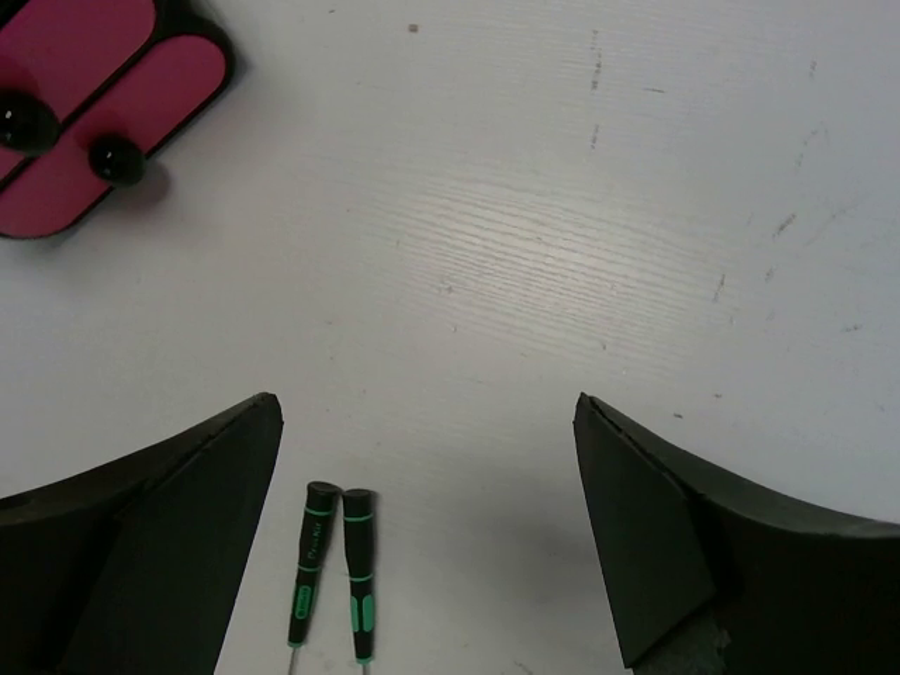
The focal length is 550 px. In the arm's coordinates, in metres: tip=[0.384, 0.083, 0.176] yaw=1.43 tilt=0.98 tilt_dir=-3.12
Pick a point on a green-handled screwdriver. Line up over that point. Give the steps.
Green-handled screwdriver: at (324, 495)
Going straight down, the gripper lands at: (506, 397)
Offset right in the image ≈ -0.102 m
Offset up in the image ≈ -0.057 m
Image right, in the arm's axes = (cos(yaw), sin(yaw)) = (cos(1.43), sin(1.43)) = (0.140, 0.990)
Image up, in the arm's axes = (-sin(yaw), cos(yaw)) = (-0.990, 0.140)
Move = offset right · image right + offset up · image up = -0.102 · (0.140, 0.990) + (-0.057) · (-0.990, 0.140) = (0.042, -0.109) m
Target = tip + move = (0.384, 0.083) + (0.042, -0.109) = (0.426, -0.026) m
Length of the move = √(0.042² + (-0.109)²) = 0.117 m
Already lined up (within 0.02 m)? 0.117 ≥ 0.02, so no
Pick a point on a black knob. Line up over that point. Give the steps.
Black knob: at (117, 161)
Going straight down, the gripper lands at: (506, 397)
Offset right in the image ≈ -0.223 m
Offset up in the image ≈ 0.135 m
Image right, in the arm's axes = (cos(yaw), sin(yaw)) = (cos(1.43), sin(1.43)) = (0.140, 0.990)
Image up, in the arm's axes = (-sin(yaw), cos(yaw)) = (-0.990, 0.140)
Move = offset right · image right + offset up · image up = -0.223 · (0.140, 0.990) + 0.135 · (-0.990, 0.140) = (-0.165, -0.202) m
Target = tip + move = (0.384, 0.083) + (-0.165, -0.202) = (0.219, -0.119) m
Length of the move = √((-0.165)² + (-0.202)²) = 0.261 m
Already lined up (within 0.02 m)? 0.261 ≥ 0.02, so no
